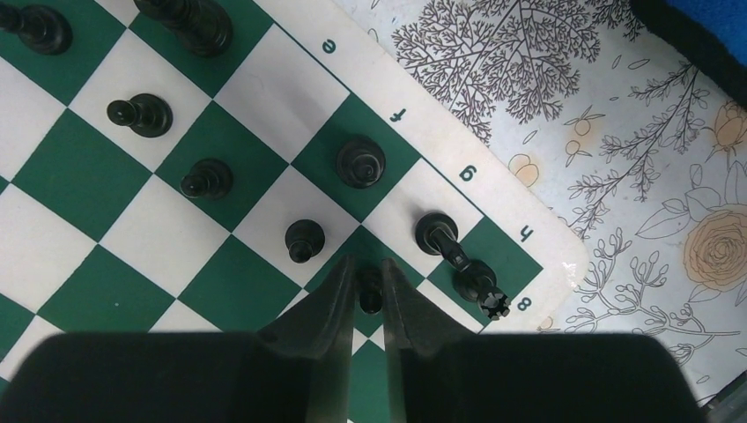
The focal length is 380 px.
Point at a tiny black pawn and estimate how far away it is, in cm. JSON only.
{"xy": [304, 233], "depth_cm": 14.8}
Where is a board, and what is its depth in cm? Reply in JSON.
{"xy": [130, 257], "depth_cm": 15.1}
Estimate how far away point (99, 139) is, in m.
0.141
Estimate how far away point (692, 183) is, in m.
0.167
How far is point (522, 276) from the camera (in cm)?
16.8
